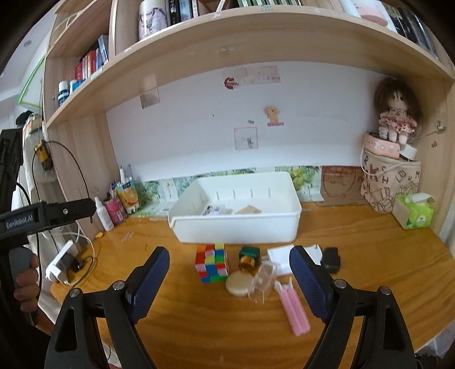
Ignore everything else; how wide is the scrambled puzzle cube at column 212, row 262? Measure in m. 0.057 m
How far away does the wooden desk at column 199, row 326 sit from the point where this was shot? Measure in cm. 23.2 cm
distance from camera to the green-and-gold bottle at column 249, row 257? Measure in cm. 32.3 cm
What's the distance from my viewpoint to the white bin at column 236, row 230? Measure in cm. 38.0 cm
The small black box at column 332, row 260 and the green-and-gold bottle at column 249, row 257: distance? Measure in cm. 16.2 cm
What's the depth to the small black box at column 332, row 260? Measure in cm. 28.1 cm
